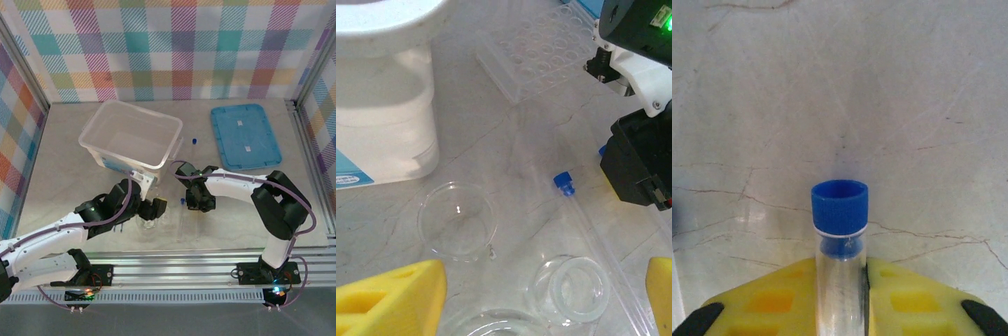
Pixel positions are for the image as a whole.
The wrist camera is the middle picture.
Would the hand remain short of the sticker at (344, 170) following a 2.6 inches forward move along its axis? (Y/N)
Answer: Y
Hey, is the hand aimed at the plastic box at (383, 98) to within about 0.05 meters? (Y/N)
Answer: N
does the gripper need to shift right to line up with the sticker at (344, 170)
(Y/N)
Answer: N
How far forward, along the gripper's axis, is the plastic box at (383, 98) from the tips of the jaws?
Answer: ~2.2 inches
